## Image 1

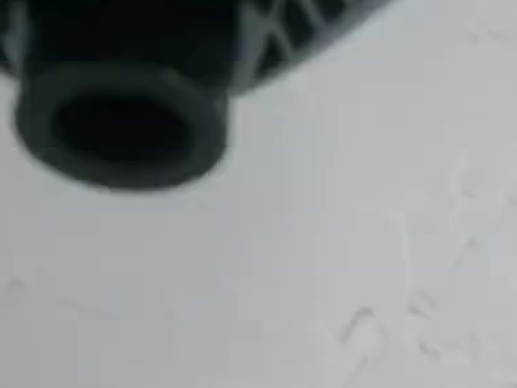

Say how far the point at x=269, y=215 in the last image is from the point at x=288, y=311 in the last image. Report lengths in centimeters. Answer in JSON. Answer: {"answer_cm": 3}
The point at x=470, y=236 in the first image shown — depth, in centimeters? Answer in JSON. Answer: {"answer_cm": 20}
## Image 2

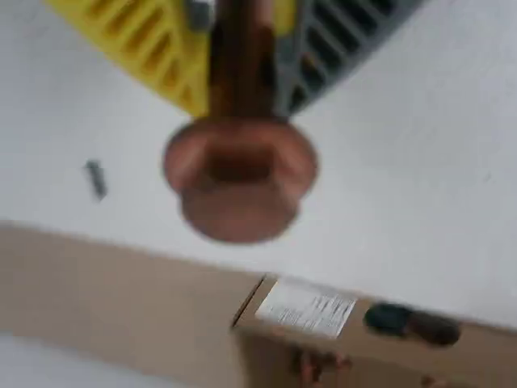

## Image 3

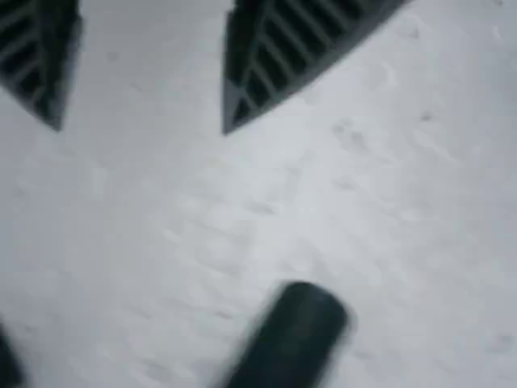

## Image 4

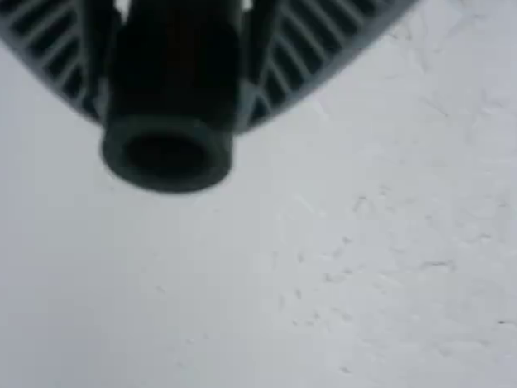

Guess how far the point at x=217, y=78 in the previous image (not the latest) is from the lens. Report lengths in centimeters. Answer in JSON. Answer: {"answer_cm": 17}
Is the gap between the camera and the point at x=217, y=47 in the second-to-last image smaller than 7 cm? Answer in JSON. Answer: {"answer": false}
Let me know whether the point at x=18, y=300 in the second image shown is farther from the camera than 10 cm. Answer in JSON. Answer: {"answer": true}
